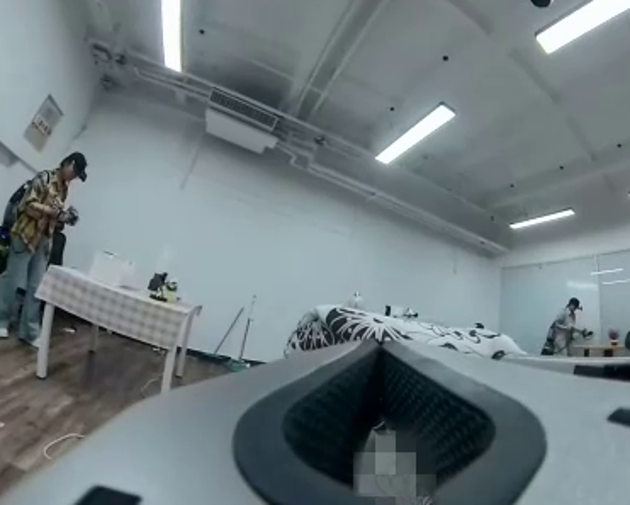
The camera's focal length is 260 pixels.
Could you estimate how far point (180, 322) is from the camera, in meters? 1.679 m
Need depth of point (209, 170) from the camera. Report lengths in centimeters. 356.0 cm
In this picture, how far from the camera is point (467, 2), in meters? 1.385 m
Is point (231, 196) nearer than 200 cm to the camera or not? no
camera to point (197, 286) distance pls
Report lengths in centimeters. 338.9 cm
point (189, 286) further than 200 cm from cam yes
